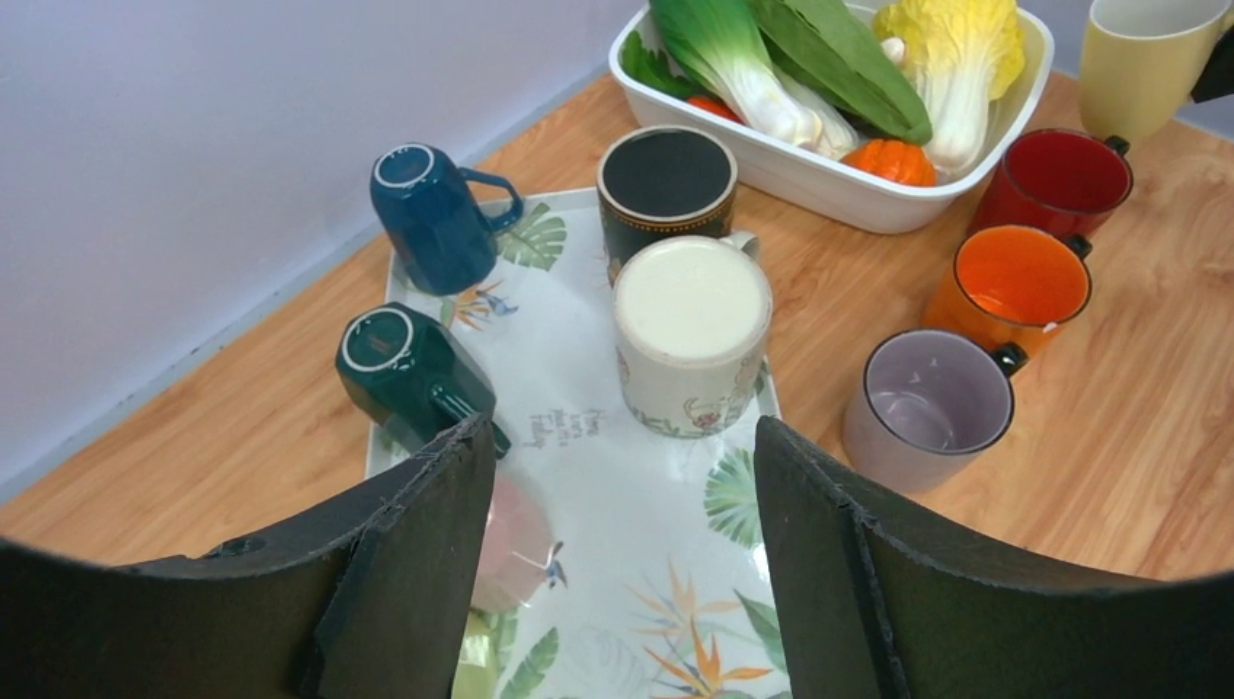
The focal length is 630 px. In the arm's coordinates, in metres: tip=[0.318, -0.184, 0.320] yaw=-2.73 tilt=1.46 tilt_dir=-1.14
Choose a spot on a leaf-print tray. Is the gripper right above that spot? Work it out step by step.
Leaf-print tray: at (649, 622)
Where the gripper would land: (678, 633)
Error right in the picture ≈ -0.018 m
Error up in the picture ≈ 0.007 m
Picture right, in the arm's axes = (cos(yaw), sin(yaw)) = (cos(-2.73), sin(-2.73)) = (-0.916, -0.400)
Picture up, in the arm's axes = (-sin(yaw), cos(yaw)) = (0.400, -0.916)
Move = error right × picture right + error up × picture up = -0.018 × (-0.916, -0.400) + 0.007 × (0.400, -0.916) = (0.019, 0.001) m
Goal = tip + move = (0.318, -0.184) + (0.019, 0.001) = (0.337, -0.183) m
Distance to move = √(0.019² + 0.001²) = 0.019 m
Lined up (within 0.02 m)? 0.019 < 0.02, so yes
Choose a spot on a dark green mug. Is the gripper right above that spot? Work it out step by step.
Dark green mug: at (418, 385)
Where the gripper would land: (678, 633)
Error right in the picture ≈ -0.156 m
Error up in the picture ≈ 0.132 m
Picture right, in the arm's axes = (cos(yaw), sin(yaw)) = (cos(-2.73), sin(-2.73)) = (-0.916, -0.400)
Picture up, in the arm's axes = (-sin(yaw), cos(yaw)) = (0.400, -0.916)
Move = error right × picture right + error up × picture up = -0.156 × (-0.916, -0.400) + 0.132 × (0.400, -0.916) = (0.196, -0.059) m
Goal = tip + move = (0.318, -0.184) + (0.196, -0.059) = (0.514, -0.243) m
Distance to move = √(0.196² + (-0.059)²) = 0.205 m
Lined up (within 0.02 m)? 0.205 ≥ 0.02, so no
